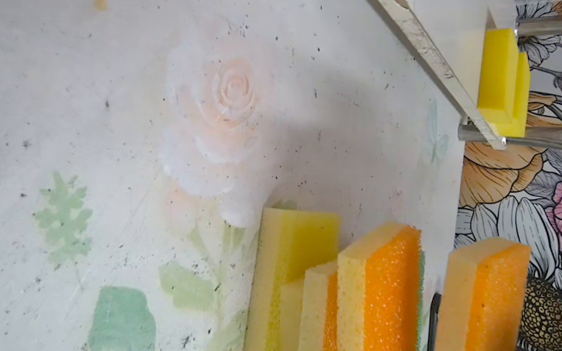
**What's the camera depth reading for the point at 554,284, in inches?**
26.5 inches

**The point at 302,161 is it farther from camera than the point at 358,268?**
yes

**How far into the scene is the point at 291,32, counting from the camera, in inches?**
10.8 inches

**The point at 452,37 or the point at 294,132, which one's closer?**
the point at 294,132

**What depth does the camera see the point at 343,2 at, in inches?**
12.8 inches

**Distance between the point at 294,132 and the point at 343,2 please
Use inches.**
4.6 inches

